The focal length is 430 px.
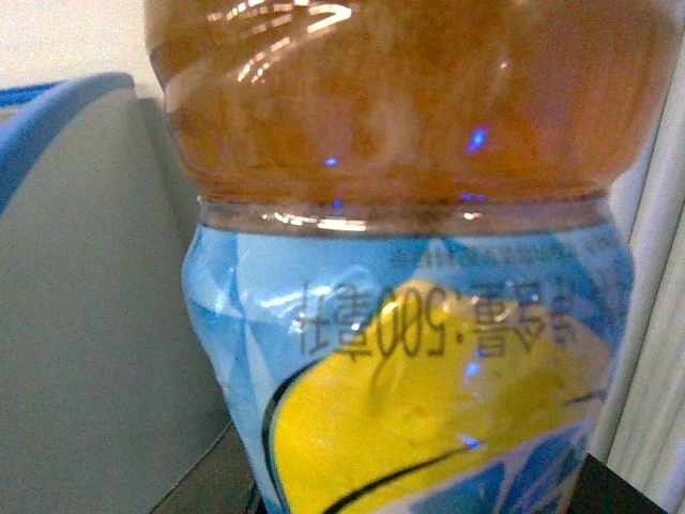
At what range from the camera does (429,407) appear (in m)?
0.086

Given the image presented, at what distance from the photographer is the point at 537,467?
0.241 feet

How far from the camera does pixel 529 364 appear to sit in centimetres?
9.7

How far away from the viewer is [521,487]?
0.071 m

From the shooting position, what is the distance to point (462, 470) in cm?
7.2

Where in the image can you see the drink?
(407, 269)
